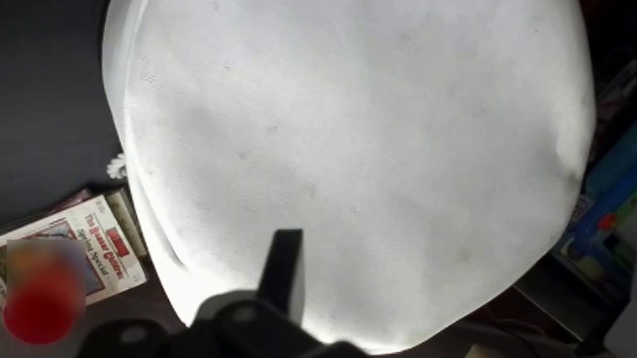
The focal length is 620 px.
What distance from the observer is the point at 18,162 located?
827 millimetres

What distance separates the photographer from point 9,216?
843 millimetres

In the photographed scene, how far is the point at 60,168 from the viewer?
836mm

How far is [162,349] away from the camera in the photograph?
10.8cm

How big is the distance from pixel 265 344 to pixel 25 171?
0.82 metres

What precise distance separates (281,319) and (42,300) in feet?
2.36

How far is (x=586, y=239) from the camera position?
1064 millimetres

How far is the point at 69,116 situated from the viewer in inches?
32.28

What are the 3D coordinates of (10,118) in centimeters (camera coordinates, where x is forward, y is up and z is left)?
(81.1, 7.6, 39.1)

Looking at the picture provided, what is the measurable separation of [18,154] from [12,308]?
20.5cm

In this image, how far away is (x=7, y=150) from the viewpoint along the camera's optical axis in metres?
0.82

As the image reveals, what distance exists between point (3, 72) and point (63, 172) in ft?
0.47

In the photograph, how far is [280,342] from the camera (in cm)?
10.6

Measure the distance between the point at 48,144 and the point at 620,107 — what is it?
105.9cm

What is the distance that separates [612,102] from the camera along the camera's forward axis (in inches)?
49.39

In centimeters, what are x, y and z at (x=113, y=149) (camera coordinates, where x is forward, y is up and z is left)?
(84.1, 4.0, 27.3)

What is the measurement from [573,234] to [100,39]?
0.83 metres

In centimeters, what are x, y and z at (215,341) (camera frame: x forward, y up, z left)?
(11.2, -3.0, 1.9)
